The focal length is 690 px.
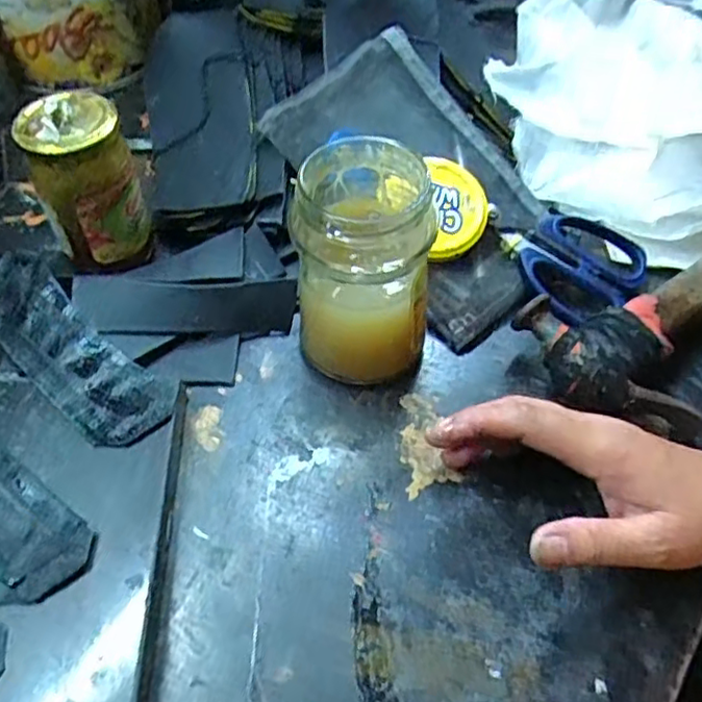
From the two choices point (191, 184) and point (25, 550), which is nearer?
point (25, 550)

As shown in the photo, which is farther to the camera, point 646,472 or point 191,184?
point 191,184

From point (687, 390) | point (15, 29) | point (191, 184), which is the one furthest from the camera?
point (15, 29)

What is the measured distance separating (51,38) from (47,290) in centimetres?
25.7

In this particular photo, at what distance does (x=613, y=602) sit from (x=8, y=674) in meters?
0.287

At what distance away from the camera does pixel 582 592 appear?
347 mm

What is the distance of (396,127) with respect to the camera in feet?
1.624

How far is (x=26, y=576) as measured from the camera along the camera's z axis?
0.330m

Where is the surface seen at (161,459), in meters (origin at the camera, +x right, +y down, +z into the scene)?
(-0.102, 0.059, 0.373)

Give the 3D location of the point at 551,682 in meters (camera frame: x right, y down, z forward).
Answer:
(0.094, 0.156, 0.325)

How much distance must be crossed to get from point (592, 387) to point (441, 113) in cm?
23.0

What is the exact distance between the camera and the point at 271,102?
496 mm

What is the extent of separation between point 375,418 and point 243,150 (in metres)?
0.210

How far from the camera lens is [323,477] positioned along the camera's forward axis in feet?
1.279

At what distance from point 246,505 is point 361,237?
16.0cm

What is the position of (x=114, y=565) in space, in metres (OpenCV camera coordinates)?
(-0.116, 0.104, 0.337)

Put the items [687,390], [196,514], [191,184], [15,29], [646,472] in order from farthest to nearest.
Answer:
[15,29] → [191,184] → [687,390] → [196,514] → [646,472]

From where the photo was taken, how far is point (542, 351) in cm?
41.0

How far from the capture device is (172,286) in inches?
16.86

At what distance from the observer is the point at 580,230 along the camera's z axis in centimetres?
48.4

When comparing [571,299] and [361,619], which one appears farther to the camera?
[571,299]

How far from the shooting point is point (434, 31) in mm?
507

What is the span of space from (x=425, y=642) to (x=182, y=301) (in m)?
0.238
